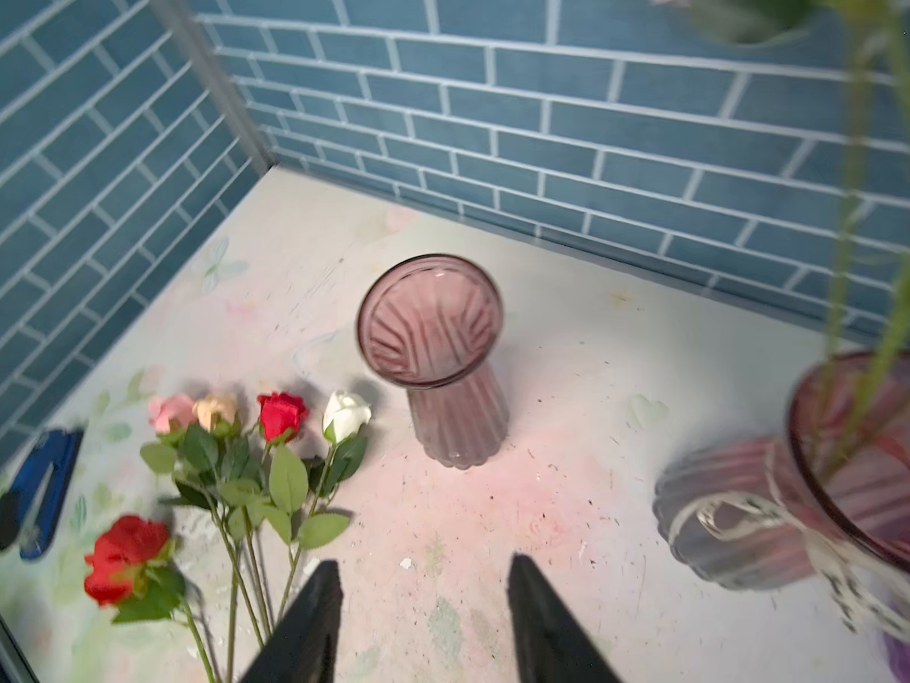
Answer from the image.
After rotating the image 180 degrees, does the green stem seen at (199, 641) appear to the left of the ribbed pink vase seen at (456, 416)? no
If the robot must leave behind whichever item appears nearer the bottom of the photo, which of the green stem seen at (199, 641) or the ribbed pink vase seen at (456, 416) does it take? the ribbed pink vase
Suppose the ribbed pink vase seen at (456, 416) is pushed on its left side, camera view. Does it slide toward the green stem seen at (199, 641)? no
